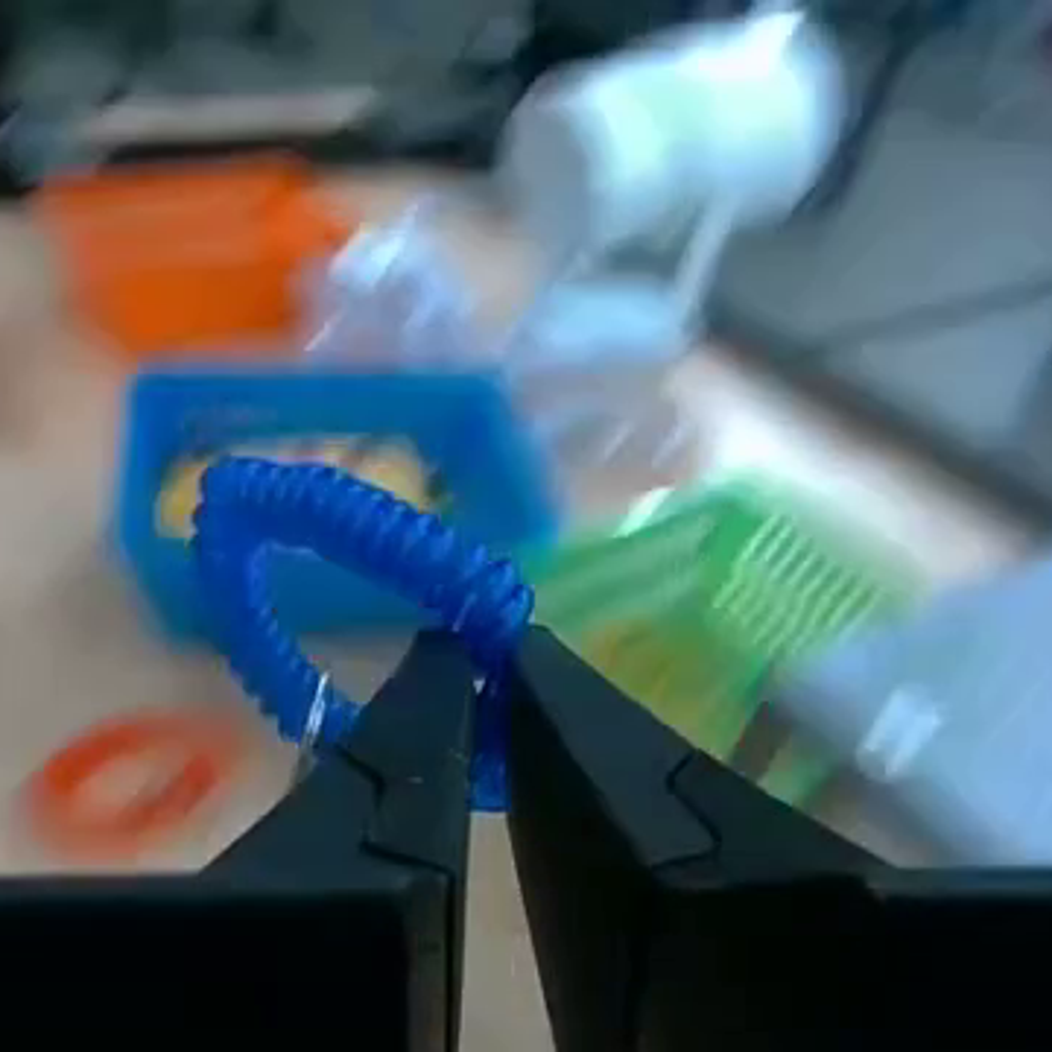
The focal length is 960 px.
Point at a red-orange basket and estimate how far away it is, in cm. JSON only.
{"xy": [238, 223], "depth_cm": 59.2}
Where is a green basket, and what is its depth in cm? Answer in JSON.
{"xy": [720, 585], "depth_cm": 38.8}
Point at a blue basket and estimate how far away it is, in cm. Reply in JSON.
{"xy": [194, 410], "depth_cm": 38.7}
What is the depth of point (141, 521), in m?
0.330
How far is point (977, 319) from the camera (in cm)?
294.6
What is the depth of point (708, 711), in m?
0.343
